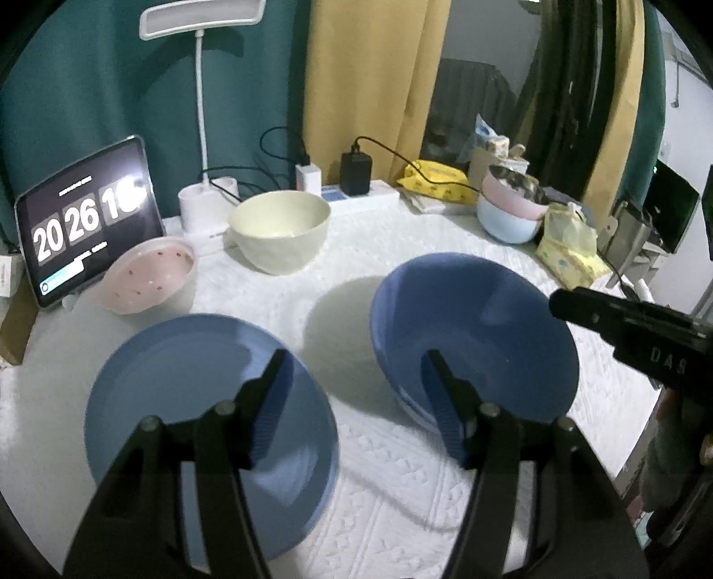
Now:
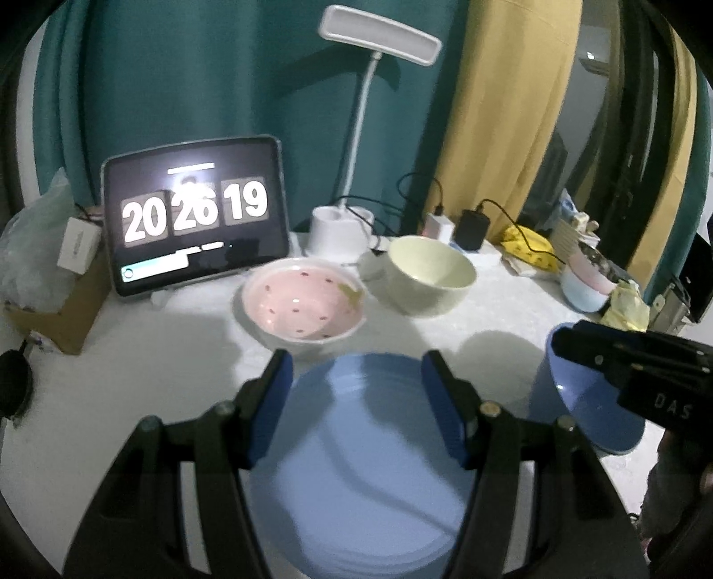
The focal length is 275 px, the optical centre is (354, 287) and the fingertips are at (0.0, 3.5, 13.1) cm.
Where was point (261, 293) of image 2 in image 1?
[125, 279]
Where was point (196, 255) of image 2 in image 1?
[88, 258]
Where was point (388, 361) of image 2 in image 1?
[200, 322]
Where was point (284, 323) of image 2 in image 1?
[148, 301]
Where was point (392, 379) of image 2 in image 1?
[200, 339]
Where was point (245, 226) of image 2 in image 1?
[122, 223]
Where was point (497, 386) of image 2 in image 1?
[356, 334]
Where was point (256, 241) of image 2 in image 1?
[134, 233]
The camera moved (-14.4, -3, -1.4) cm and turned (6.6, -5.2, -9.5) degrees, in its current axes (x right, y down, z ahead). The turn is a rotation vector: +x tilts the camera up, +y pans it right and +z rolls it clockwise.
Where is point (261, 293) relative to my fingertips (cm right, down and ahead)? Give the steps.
Same point in image 1: (125, 279)
Lens distortion: too large to triangulate
Depth ~ 27.4 cm
Right of the camera ~ -9.7 cm
Down from the camera ~ 0.6 cm
Offset = (right, down, depth) - fingertips = (-9.7, 0.6, 27.4) - (0.0, 3.5, 13.1) = (-9.7, -2.9, 14.3) cm
If I closed now, would that point be between the fingertips? no
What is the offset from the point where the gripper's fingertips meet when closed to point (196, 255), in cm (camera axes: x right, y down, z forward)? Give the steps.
Same point in image 1: (88, 258)
Lens distortion: too large to triangulate
Depth ~ 29.7 cm
Right of the camera ~ -19.5 cm
Down from the camera ~ -3.9 cm
Offset = (right, down, depth) - fingertips = (-19.5, -3.9, 29.7) - (0.0, 3.5, 13.1) = (-19.5, -7.4, 16.6) cm
If I closed now, would that point be between the fingertips? no
